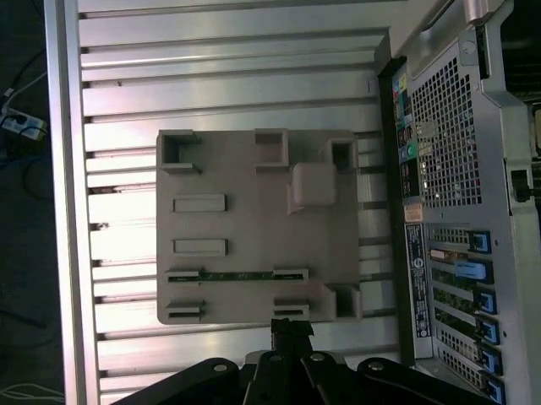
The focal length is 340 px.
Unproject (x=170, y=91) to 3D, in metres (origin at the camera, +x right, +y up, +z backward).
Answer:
(-0.110, 0.129, -0.371)

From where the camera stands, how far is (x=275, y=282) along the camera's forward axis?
357 millimetres

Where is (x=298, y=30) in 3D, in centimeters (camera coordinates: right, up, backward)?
(3.4, 20.1, -37.7)

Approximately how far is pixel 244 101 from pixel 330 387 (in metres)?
0.328

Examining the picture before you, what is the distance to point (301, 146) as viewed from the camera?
36.6 cm

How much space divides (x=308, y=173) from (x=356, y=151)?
0.124 metres

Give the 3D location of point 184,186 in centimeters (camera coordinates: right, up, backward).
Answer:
(-9.0, 2.3, -35.9)

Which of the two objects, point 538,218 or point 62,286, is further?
point 62,286

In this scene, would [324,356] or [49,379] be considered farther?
[49,379]

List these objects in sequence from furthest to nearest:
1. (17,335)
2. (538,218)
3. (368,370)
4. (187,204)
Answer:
1. (17,335)
2. (187,204)
3. (538,218)
4. (368,370)

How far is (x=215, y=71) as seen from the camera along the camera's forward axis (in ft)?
1.226

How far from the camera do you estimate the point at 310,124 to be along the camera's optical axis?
1.223 feet

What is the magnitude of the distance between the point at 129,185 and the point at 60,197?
7.6 centimetres

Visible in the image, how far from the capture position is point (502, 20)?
0.733 ft

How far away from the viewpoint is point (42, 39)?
1.209m

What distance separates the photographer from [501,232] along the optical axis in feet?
0.693

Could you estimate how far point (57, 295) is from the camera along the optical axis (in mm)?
1162

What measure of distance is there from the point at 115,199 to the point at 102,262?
7.1cm

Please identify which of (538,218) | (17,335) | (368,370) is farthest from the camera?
(17,335)

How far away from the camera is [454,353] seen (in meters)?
0.306

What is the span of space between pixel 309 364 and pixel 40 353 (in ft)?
4.598

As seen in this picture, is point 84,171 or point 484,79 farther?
point 84,171

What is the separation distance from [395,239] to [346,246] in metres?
0.052
